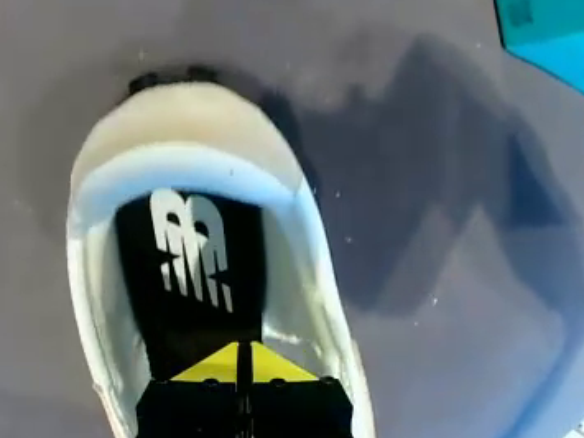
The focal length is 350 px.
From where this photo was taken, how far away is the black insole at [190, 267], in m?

About 0.139 meters

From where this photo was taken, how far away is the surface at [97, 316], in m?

About 0.096 meters

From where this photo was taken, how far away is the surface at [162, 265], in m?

About 0.136 meters

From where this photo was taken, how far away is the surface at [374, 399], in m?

About 0.236 meters

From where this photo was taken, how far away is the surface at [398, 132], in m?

About 0.199 meters

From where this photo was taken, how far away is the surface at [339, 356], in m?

About 0.106 meters

